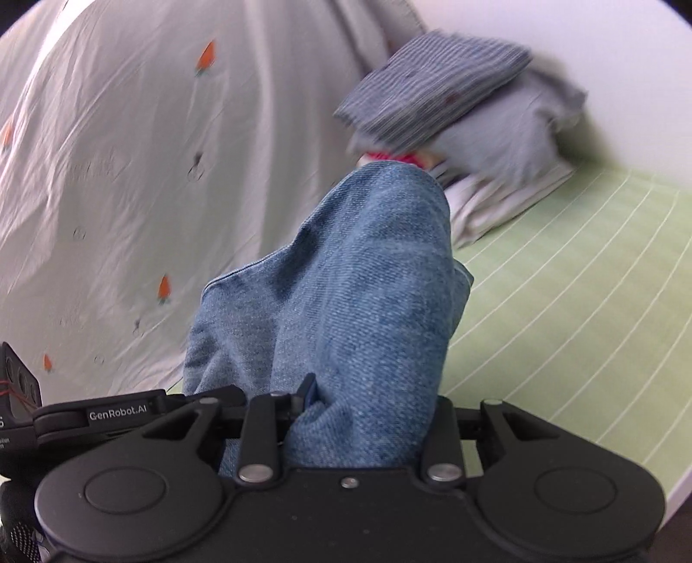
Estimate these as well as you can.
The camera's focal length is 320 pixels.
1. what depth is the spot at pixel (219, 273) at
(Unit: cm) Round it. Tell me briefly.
Depth: 67 centimetres.
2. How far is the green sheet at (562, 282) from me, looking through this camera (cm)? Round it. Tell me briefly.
Maybe 30 centimetres.
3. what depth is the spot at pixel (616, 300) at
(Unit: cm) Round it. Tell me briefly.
Somewhere near 25 centimetres.
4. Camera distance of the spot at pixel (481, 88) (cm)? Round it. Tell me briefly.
Approximately 31 centimetres.
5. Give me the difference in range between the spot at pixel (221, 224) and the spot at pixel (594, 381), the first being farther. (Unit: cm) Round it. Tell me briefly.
About 39 centimetres further away.
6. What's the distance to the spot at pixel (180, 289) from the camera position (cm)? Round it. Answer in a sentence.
That's 64 centimetres.
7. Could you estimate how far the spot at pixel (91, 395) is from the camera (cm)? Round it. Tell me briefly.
Depth: 69 centimetres.
